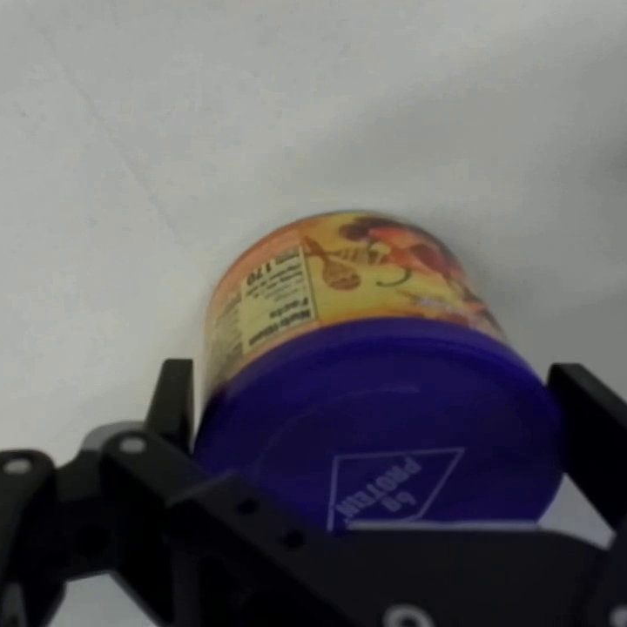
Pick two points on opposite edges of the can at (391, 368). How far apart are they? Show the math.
Actual span ~ 7.2 cm
Endpoints: (203, 378), (524, 362)
Span in the image = sqrt((524 - 203)**2 + (378 - 362)**2) = 321 px
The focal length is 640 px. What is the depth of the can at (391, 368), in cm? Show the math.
Distance from the camera = focal length * actual span / span in the image = 640 * 7.2 / 321 = 14.4 cm
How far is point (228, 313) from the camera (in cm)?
16.9
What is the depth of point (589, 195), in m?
0.178
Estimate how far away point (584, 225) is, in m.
0.184
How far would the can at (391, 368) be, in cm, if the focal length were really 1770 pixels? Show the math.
Distance from the camera = focal length * actual span / span in the image = 1770 * 7.2 / 321 = 39.7 cm
